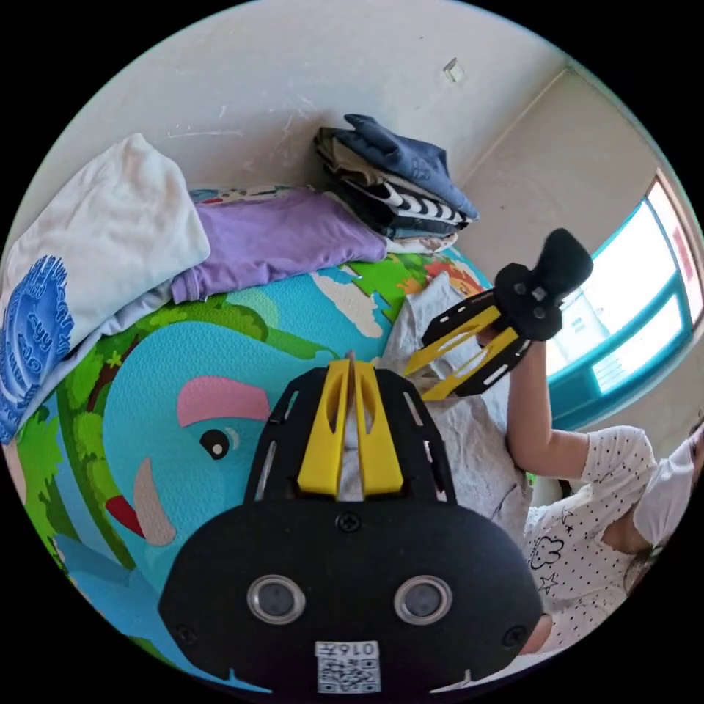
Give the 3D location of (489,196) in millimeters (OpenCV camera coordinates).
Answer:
(1290, -1552, 1362)

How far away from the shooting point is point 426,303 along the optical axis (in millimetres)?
513

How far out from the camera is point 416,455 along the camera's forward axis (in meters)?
0.07

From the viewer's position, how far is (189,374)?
0.711ft

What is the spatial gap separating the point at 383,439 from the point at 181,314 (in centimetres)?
33.4

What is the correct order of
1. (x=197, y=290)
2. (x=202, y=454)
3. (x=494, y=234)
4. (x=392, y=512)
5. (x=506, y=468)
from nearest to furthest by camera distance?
(x=392, y=512) → (x=202, y=454) → (x=197, y=290) → (x=506, y=468) → (x=494, y=234)

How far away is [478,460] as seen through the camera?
0.34 metres

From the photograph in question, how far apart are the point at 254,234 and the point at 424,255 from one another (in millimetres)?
646

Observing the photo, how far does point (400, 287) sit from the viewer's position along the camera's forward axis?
0.52 metres

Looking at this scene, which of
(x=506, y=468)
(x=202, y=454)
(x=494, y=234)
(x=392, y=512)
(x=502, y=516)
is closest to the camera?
(x=392, y=512)

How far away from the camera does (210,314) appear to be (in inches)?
10.48

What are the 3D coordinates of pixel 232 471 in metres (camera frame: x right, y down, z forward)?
(-0.140, 0.128, 0.190)

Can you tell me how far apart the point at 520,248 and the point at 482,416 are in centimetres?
205.7

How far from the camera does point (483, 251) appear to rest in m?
1.68

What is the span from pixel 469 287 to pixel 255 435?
0.90 meters

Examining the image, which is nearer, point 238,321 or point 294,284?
point 238,321

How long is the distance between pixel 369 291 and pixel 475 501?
48.3 centimetres

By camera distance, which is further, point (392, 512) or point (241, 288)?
point (241, 288)

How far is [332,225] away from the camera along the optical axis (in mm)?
451

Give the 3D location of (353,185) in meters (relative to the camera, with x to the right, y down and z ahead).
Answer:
(-0.004, -0.477, 0.455)

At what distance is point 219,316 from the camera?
0.27m

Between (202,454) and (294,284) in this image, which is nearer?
(202,454)

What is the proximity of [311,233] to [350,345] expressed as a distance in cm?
28.4
